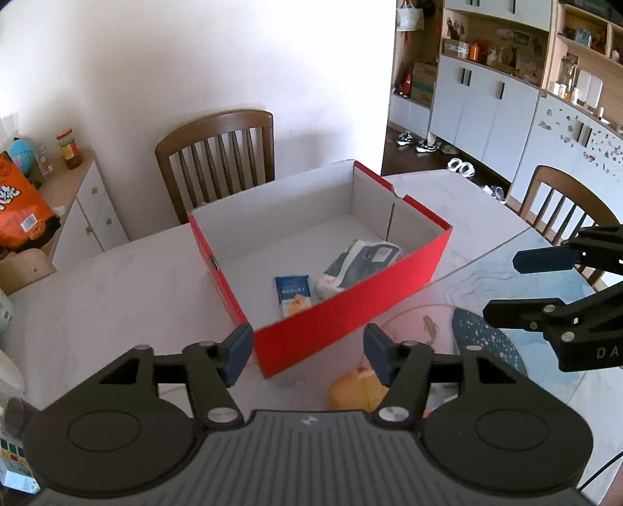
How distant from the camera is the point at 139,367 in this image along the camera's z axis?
7.7 cm

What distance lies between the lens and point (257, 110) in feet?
3.186

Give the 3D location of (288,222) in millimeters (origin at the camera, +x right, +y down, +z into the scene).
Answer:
(-32, -60, 467)

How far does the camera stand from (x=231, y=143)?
1.029 metres

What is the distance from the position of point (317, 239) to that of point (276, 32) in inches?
34.29

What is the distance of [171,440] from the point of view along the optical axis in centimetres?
4.8

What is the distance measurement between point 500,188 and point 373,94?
4.950 ft

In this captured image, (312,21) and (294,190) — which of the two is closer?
(294,190)

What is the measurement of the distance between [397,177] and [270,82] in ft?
2.222

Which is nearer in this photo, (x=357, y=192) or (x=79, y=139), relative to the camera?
(x=357, y=192)

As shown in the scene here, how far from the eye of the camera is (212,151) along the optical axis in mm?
1011

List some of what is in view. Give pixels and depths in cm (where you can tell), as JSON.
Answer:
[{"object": "grey-and-white pouch", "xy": [358, 262], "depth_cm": 39.9}, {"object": "table", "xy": [116, 295], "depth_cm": 39.8}, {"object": "yellow-orange snack pack", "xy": [352, 391], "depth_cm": 26.2}, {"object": "small blue snack packet", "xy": [292, 292], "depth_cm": 38.7}, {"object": "wooden chair", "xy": [218, 155], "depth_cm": 103.2}, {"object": "blue-patterned mat", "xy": [498, 350]}]

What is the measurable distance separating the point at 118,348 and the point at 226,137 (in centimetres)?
89.9

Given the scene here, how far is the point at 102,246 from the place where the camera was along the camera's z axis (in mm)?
756

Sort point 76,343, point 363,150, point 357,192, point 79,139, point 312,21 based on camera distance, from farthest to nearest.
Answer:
point 363,150 > point 312,21 > point 79,139 > point 357,192 > point 76,343

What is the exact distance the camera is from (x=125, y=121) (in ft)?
2.633

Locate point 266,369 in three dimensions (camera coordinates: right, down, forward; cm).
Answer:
(-4.5, 11.9, 29.7)

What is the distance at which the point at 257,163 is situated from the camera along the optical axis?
1127 mm
